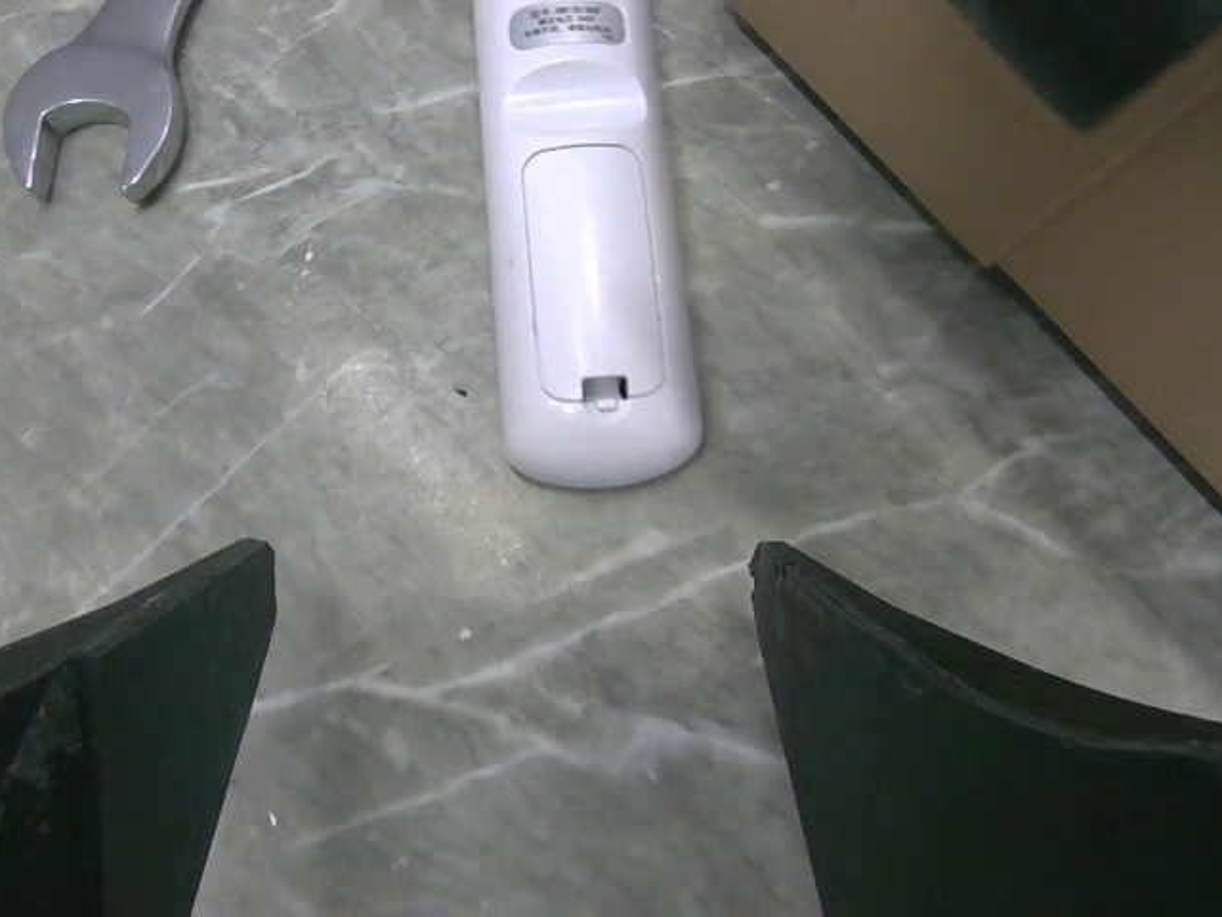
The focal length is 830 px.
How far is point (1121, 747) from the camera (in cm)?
5.6
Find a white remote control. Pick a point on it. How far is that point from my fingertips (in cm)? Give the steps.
Where the fingertips would meet: at (508, 559), depth ≈ 14.9 cm
White remote control: at (594, 339), depth ≈ 18.0 cm
Ahead = object depth - fingertip depth = 18.0 - 14.9 = 3.1 cm
Right of the fingertips ≈ 1.8 cm
Down from the fingertips ≈ -4.4 cm
Straight-line distance = √(ahead² + right² + down²) = √(3.1² + 1.8² + (-4.4)²) = 5.7 cm
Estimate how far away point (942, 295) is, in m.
0.207
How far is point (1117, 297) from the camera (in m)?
0.172
